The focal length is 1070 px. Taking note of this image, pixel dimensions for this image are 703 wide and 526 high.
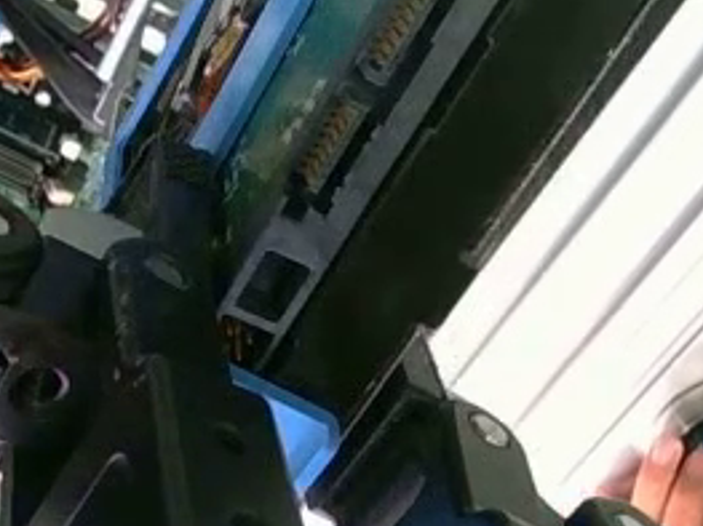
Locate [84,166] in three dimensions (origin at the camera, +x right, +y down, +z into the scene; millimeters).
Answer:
(-102, -37, 399)

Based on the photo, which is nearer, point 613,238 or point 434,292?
point 434,292

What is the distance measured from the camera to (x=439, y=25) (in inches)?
4.50

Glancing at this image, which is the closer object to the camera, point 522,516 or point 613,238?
point 522,516

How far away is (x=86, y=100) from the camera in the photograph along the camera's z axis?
1.078ft

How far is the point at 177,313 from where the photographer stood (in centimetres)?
10.8

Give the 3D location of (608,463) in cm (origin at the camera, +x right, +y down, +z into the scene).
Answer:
(12.3, 9.8, 53.4)

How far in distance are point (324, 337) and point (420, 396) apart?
0.013m

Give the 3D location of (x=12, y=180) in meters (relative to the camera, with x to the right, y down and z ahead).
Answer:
(-0.132, -0.032, 0.402)

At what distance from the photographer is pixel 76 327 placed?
113 millimetres

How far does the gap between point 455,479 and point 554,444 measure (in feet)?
1.385

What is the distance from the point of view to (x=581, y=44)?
0.114 m

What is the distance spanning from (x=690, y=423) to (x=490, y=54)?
42.5cm

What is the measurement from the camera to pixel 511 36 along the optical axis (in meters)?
0.114

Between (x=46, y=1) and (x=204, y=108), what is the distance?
199mm

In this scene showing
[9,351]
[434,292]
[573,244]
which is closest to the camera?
[9,351]

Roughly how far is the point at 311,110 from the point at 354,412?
0.037 meters

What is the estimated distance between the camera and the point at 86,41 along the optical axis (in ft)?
1.097

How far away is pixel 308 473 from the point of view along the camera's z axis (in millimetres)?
129

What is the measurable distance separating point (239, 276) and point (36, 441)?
3.2 cm

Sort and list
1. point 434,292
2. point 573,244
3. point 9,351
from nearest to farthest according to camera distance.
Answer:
point 9,351, point 434,292, point 573,244

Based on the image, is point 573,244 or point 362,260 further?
point 573,244

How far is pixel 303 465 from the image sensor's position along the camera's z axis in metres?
0.128
